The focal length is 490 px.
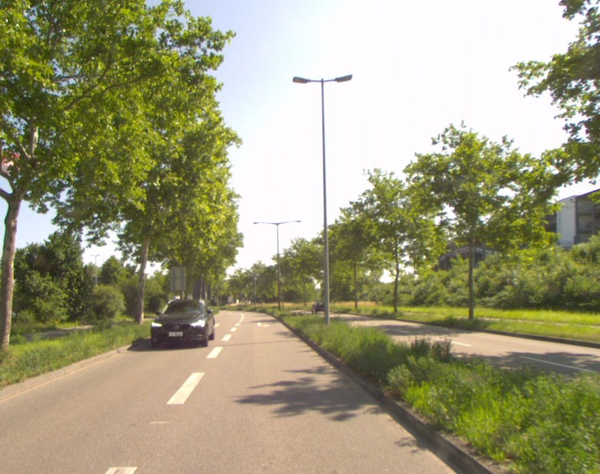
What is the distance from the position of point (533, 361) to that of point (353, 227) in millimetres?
31075

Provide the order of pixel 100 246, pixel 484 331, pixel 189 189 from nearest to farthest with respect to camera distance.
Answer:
pixel 484 331 → pixel 189 189 → pixel 100 246

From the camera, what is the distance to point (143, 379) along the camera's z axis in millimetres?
10048

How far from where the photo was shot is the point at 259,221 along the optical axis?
54318 mm

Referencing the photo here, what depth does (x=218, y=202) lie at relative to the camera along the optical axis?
2814 cm

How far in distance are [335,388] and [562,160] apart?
36.9 ft

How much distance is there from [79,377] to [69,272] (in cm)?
2482

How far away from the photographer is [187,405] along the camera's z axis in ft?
24.4

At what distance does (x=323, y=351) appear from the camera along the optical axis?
13.3 meters

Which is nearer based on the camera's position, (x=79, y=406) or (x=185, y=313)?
(x=79, y=406)

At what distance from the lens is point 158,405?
296 inches

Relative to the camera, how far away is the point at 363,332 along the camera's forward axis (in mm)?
14058

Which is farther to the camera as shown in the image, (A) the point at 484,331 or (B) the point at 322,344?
(A) the point at 484,331

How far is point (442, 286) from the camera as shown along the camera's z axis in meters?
69.1

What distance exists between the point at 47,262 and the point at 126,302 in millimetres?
15658

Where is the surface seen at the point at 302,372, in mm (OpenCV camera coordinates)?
(4, 3008, 10701)

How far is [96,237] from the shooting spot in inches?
1125

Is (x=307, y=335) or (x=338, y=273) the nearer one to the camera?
(x=307, y=335)

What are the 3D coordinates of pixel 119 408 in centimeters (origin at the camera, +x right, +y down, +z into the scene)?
(-288, 270, 722)

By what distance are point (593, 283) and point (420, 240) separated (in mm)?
11782

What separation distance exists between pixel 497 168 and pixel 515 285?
19.8 meters

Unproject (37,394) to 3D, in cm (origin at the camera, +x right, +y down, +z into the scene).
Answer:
(-494, 292, 839)

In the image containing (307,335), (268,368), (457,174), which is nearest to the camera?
(268,368)
